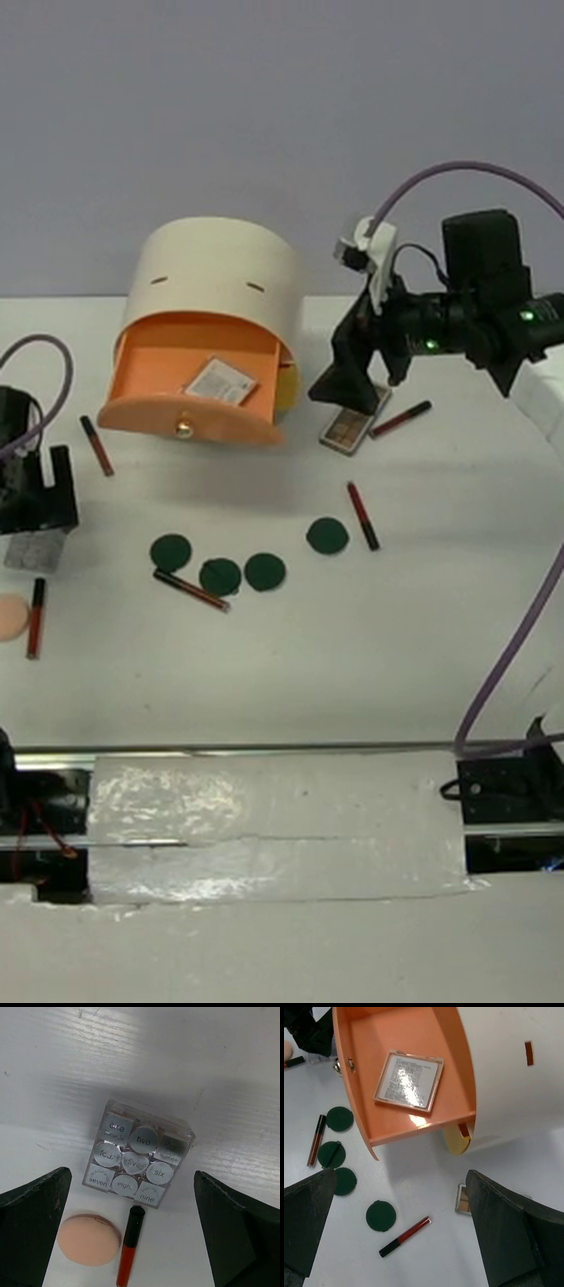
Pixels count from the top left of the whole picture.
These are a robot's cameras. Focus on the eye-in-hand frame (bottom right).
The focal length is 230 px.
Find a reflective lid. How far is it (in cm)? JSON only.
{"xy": [409, 1080], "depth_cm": 26.8}
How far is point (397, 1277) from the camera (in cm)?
38.1
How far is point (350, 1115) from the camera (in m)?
0.452
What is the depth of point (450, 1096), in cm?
26.9
